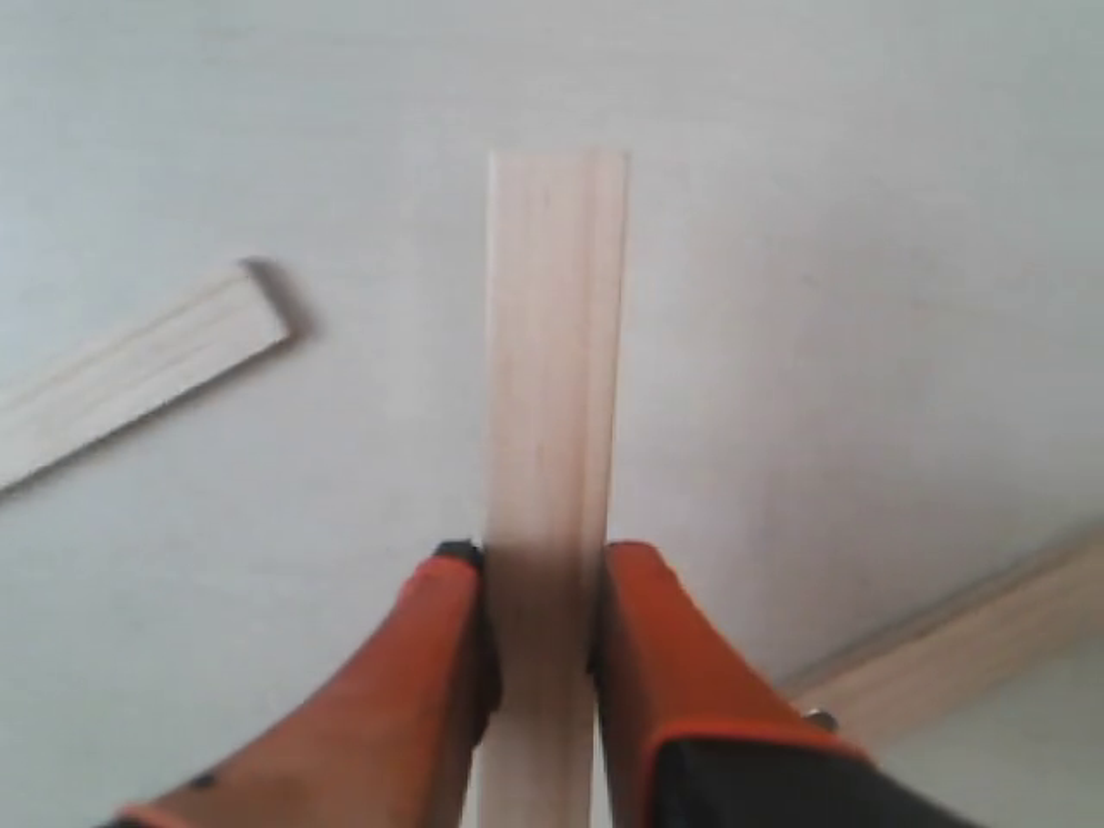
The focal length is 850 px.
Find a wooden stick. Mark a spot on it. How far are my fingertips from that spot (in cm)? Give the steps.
Where the fingertips would meet: pixel (545, 602), depth ≈ 12.0 cm
Wooden stick: pixel (128, 375), depth ≈ 16.4 cm
Forward = object depth − fingertip depth = 16.4 − 12.0 = 4.4 cm
Right of the fingertips ≈ -8.0 cm
Down from the fingertips ≈ -3.2 cm
Distance = √(forward² + right² + down²) = √(4.4² + (-8.0)² + (-3.2)²) = 9.7 cm
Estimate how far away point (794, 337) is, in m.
0.174
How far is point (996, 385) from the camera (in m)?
0.177
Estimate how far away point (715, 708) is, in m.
0.070
